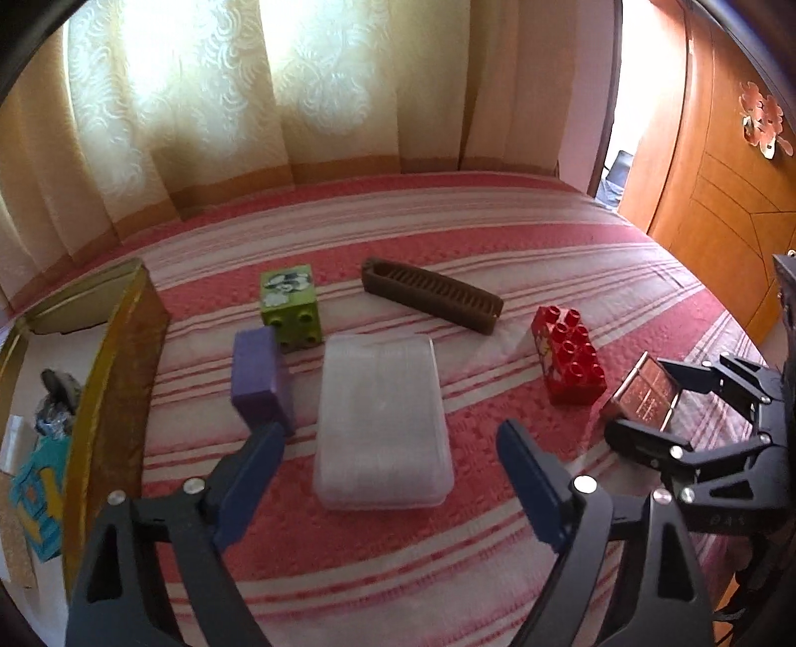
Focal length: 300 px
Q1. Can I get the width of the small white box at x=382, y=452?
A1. 50 millimetres

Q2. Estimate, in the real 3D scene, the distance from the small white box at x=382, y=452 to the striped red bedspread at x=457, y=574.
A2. 61 millimetres

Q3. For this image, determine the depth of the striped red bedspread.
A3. 93 millimetres

